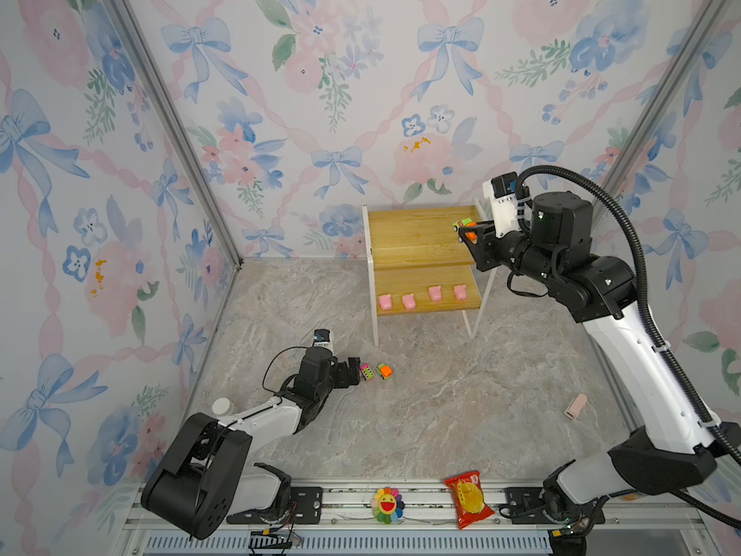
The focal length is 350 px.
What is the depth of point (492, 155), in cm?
96.9
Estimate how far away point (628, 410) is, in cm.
94.1
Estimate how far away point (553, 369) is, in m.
0.96
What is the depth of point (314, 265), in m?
1.21
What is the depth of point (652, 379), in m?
0.40
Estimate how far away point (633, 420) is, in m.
0.93
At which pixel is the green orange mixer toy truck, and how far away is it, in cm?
(385, 371), 93.3 cm
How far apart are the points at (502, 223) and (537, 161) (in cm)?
57.7
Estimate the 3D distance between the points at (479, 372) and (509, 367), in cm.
8.8
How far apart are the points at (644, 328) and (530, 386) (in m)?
0.56
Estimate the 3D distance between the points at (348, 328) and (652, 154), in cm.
92.7
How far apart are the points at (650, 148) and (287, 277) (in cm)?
109.7
